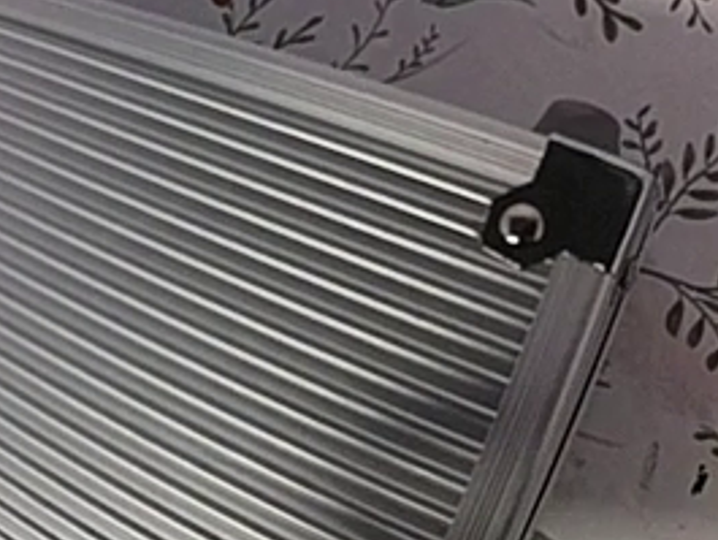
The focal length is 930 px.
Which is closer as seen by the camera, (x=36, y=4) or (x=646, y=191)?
(x=646, y=191)

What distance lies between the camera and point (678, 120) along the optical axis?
0.597 ft

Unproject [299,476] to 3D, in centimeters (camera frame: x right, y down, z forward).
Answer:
(-0.9, 3.0, 13.3)

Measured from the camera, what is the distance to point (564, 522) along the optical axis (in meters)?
0.180

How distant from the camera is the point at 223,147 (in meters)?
0.141

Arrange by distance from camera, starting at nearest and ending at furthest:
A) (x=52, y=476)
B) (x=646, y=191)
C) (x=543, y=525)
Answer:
1. (x=646, y=191)
2. (x=52, y=476)
3. (x=543, y=525)

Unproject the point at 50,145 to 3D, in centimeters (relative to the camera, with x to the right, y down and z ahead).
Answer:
(-5.3, -2.1, 15.1)

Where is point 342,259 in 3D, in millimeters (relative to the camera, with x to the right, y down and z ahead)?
(-2, -2, 134)

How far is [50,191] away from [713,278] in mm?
127

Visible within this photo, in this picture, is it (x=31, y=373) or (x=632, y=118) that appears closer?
(x=31, y=373)

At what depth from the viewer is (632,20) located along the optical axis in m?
0.187

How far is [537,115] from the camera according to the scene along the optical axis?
19.1 cm

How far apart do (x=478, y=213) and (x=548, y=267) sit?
0.49 inches

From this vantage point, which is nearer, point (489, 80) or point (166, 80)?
point (166, 80)

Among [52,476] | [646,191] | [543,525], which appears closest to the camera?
[646,191]

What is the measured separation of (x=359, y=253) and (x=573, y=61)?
0.275 feet

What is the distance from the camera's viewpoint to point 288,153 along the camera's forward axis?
0.138m

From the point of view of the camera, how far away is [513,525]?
12.3 centimetres

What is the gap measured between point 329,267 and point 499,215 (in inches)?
1.02

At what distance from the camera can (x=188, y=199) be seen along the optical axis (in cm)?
14.2

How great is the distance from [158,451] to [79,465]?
0.59 inches

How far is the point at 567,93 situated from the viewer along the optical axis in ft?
0.621

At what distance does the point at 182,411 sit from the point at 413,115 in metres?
0.056
